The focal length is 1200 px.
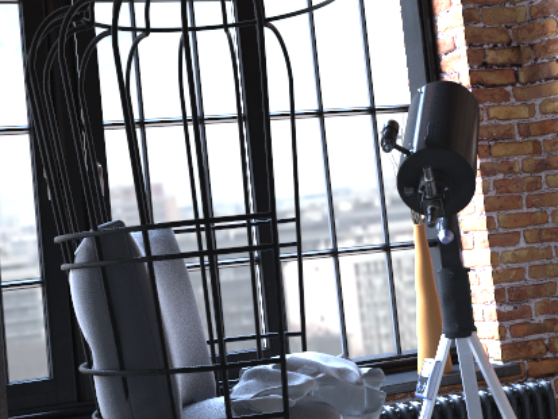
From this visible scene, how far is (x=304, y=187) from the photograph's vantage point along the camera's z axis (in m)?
42.1

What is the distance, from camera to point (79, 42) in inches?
161

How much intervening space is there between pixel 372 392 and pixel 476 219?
67.9 inches

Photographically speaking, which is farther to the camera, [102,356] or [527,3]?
[527,3]

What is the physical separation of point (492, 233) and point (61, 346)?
159cm

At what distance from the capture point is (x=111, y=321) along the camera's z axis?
229 cm

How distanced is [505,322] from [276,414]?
231cm

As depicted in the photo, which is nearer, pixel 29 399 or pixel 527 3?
pixel 29 399

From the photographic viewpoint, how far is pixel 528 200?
4.44 m

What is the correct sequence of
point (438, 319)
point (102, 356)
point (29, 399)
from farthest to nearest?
point (438, 319), point (29, 399), point (102, 356)

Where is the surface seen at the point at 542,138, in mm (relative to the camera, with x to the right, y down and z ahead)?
(978, -264, 4433)

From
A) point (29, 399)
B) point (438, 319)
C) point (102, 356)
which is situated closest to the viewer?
point (102, 356)

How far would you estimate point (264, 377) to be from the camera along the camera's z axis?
8.27 feet

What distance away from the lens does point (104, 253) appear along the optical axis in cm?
230

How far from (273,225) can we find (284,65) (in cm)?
4036

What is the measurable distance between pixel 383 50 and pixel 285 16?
39.9 m

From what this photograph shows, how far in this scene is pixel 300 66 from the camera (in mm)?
42223

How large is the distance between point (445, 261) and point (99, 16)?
1557 inches

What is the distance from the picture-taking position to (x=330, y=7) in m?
42.3

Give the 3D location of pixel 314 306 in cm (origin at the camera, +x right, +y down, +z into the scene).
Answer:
(123, 335, 4197)

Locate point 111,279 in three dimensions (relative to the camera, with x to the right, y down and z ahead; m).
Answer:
(-0.32, 0.13, 2.30)

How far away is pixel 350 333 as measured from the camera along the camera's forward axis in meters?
41.9
